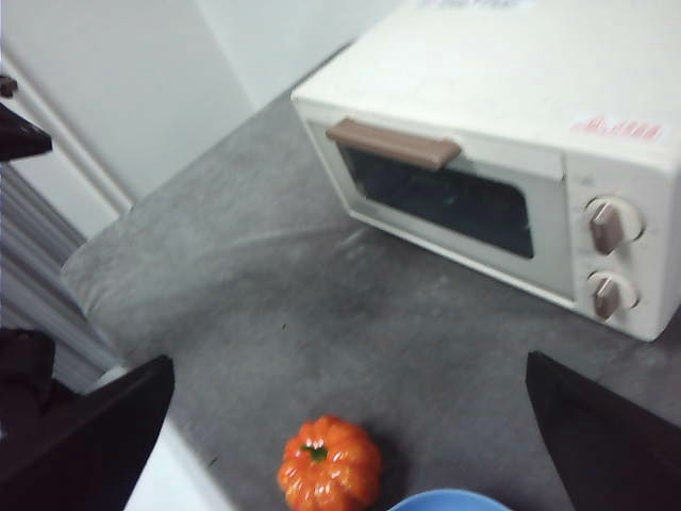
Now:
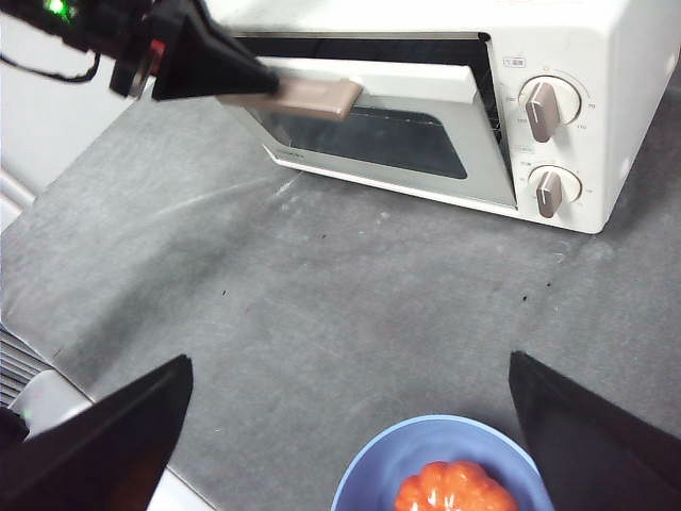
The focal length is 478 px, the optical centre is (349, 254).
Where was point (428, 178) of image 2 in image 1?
[490, 256]
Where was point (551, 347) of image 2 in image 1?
hidden
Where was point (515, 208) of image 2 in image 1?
[572, 301]
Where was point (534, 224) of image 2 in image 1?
[589, 320]
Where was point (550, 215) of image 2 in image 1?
[606, 316]
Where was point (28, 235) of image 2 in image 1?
[120, 240]
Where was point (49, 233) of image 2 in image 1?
[139, 241]
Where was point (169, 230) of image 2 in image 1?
[244, 258]
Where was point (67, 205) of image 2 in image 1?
[159, 219]
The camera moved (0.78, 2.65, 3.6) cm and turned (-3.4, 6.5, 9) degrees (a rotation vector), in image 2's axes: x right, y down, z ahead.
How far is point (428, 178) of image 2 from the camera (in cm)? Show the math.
Match in image 1: (490, 256)
Lens distortion: small
Corrected for the turn = (490, 256) rotated by (3.4, -6.5, -9) degrees = (430, 211)
Disparity in y = 211 - 178 = 33 px
Pixels from centre = 211 - 254 = -43 px
Depth = (focal length × move down - pixels from centre × move ahead) / disparity = (478 × 2.65 - (-43) × 3.6) / 33 = (1266.7 - (-154.8)) / 33 = 1421.5 / 33 = 43.1 cm
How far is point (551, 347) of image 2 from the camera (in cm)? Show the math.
Match in image 1: hidden, so can't triangulate
Depth by eye ≈ 35.4 cm
